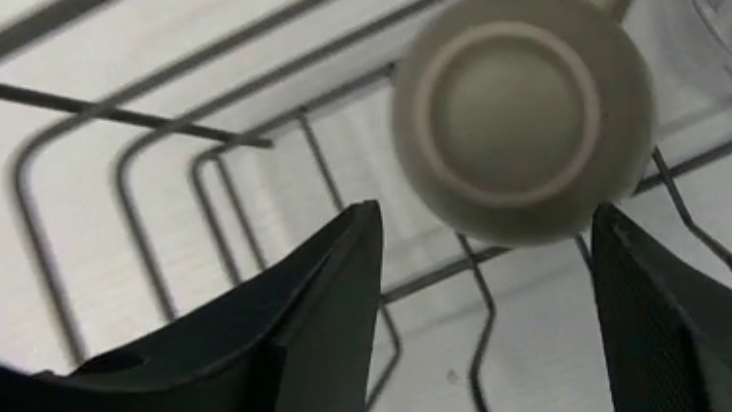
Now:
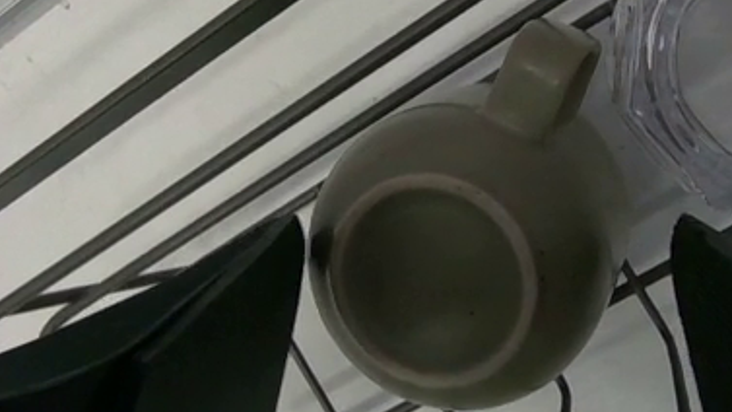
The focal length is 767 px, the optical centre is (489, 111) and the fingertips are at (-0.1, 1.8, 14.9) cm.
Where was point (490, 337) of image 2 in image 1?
[557, 160]
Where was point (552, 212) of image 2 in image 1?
[613, 68]
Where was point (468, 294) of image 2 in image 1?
[539, 126]
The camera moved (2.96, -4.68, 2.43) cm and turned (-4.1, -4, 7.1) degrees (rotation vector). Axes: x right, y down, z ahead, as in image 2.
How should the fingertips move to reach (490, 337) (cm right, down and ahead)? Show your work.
In image 1: (557, 160)
Lens distortion: small
Without the rotation = (557, 160) rotated by (4.1, 4, -7.1) degrees = (613, 93)
Disparity in y = 93 − 337 = -244 px
Pixels from centre = 93 − 111 = -18 px
Depth = (focal length × move down − pixels from centre × move ahead) ÷ disparity = (767 × (-4.68) − (-18) × 2.43) ÷ (-244) = (-3589.56 − (-43.74)) ÷ (-244) = -3545.82 ÷ (-244) = 14.5 cm
Right of the camera = (x − centre x) × depth ÷ focal length = (490 − 489) × 14.5 ÷ 767 = 0.0 cm
Down from the camera = (y − centre y) × depth ÷ focal length = (337 − 111) × 14.5 ÷ 767 = 4.3 cm
Offset = (right, down, depth) − fingertips = (0.0, 4.3, 14.5) − (-0.1, 1.8, 14.9) = (0.1, 2.5, -0.4) cm
Is that point where the fingertips would close? maybe
